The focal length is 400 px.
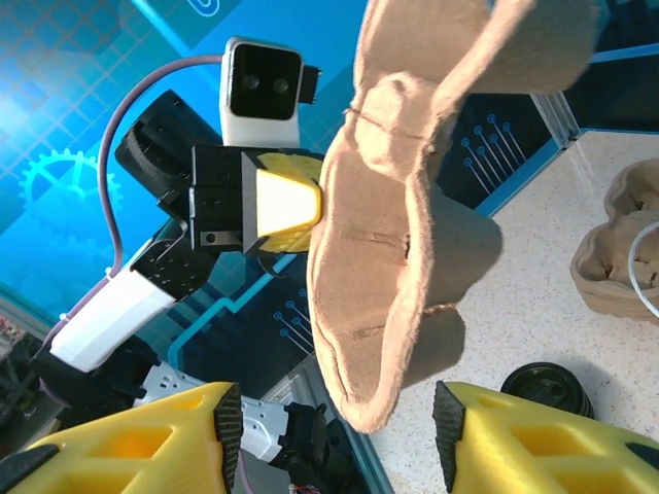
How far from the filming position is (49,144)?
647 mm

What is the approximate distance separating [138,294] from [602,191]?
0.719 metres

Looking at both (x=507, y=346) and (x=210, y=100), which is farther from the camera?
(x=210, y=100)

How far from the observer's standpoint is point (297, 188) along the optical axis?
18.8 centimetres

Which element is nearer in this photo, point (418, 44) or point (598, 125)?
point (418, 44)

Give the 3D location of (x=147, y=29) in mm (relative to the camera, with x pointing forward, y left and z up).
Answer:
(632, 290, 352)

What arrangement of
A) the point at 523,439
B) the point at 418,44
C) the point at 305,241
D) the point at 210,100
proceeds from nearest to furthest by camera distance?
1. the point at 523,439
2. the point at 418,44
3. the point at 305,241
4. the point at 210,100

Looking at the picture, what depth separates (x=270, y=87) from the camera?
23.9cm

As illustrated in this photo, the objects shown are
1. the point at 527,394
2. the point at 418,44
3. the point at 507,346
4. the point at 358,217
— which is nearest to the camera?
the point at 418,44

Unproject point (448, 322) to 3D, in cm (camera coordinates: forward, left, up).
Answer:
(14.2, -4.1, -2.5)

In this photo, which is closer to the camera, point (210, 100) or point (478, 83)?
point (478, 83)

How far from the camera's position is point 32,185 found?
66.0 centimetres

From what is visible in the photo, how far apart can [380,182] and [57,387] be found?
1.486ft

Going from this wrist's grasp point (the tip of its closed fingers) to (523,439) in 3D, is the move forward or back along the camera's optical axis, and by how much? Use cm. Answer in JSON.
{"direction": "back", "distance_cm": 2.3}

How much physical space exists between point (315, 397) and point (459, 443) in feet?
2.493

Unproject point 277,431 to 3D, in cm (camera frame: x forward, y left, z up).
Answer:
(53.3, 7.1, -24.0)

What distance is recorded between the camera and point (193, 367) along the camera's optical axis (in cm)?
84.9

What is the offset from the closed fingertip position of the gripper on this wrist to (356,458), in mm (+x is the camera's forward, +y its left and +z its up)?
(531, -39, -288)

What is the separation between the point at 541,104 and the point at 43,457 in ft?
3.224

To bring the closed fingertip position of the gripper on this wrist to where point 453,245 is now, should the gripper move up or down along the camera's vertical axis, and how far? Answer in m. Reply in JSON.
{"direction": "up", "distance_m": 0.036}

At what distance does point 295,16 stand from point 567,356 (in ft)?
2.202

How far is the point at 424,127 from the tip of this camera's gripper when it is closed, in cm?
7.7

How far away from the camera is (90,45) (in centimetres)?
61.8

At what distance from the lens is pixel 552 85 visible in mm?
110

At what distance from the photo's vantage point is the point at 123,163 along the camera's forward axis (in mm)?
311

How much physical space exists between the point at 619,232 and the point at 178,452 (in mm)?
574

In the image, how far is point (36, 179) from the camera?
2.160 ft
